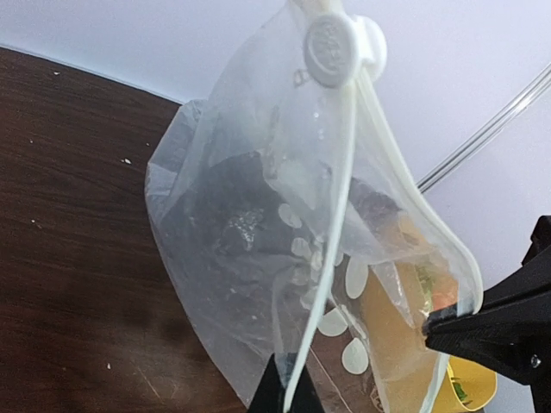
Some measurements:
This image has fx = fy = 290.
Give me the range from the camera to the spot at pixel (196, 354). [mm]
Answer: 240 millimetres
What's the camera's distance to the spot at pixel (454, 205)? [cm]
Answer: 73.5 centimetres
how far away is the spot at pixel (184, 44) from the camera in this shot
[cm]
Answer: 41.5 centimetres
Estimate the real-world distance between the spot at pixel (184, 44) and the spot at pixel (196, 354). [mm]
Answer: 448 millimetres
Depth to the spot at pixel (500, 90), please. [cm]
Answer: 58.7 centimetres
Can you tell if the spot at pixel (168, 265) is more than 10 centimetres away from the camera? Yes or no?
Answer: Yes
